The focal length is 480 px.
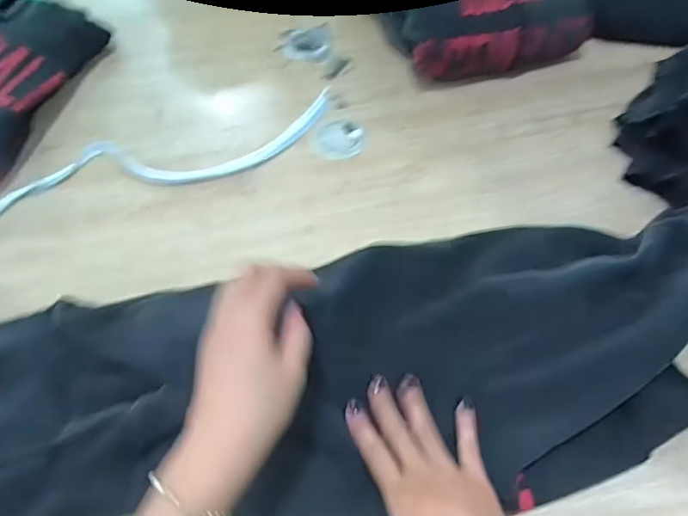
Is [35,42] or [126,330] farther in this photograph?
[35,42]

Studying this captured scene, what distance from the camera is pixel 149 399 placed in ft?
1.330

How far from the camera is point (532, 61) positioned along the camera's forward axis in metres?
0.638

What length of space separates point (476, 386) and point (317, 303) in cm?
15.0

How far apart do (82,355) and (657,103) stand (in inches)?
25.73

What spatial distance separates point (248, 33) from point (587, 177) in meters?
0.511

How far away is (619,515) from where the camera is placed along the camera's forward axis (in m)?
0.389

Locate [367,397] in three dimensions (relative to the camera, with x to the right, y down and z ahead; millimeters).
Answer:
(20, 117, 404)

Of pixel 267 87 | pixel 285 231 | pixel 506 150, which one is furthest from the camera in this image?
pixel 267 87

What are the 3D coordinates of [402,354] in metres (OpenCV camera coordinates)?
(0.050, 0.084, 0.416)

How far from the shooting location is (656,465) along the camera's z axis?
398mm

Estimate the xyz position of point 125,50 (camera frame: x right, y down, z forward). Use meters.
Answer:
(-0.310, -0.294, 0.680)

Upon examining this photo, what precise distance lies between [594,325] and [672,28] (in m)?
0.485

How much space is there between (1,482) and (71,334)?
12.4 centimetres

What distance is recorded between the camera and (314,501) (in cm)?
37.5

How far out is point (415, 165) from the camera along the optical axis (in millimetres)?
580

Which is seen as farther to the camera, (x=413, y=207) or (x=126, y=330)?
(x=413, y=207)

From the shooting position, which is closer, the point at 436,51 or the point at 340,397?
the point at 340,397

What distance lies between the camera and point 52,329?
43.9 cm

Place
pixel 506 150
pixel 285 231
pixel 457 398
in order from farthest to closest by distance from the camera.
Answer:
pixel 506 150, pixel 285 231, pixel 457 398

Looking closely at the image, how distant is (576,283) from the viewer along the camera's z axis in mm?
427

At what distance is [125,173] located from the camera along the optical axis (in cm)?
56.4

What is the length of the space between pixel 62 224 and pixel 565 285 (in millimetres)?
520
